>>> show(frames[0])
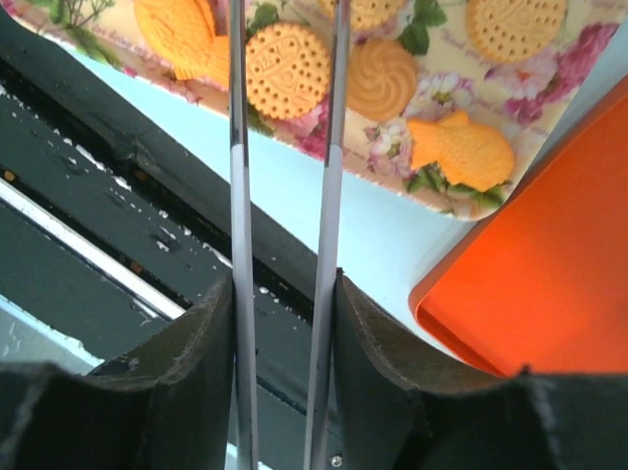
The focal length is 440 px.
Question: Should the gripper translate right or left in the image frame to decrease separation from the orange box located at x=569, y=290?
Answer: Right

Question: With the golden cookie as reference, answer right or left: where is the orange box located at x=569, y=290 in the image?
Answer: Right

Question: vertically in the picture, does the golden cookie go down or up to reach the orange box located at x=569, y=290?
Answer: Down

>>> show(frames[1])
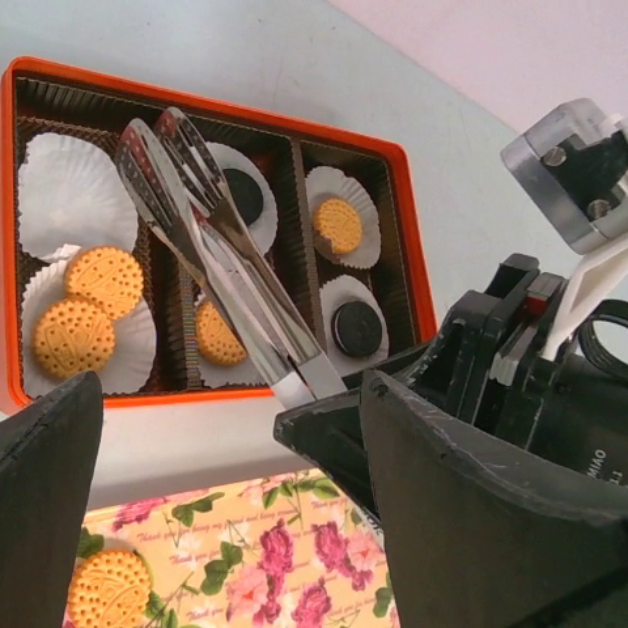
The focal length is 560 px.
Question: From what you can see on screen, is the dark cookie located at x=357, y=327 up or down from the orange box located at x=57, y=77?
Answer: Down

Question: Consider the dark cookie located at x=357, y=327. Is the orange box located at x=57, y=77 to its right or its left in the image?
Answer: Left

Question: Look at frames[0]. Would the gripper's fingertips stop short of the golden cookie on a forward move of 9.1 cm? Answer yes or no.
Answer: Yes

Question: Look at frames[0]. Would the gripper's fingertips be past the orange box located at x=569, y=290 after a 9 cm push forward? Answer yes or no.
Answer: Yes

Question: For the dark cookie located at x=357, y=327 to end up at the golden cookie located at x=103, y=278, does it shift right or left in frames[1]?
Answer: Left

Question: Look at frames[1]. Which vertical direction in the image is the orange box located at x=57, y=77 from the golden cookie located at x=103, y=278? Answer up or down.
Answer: Up

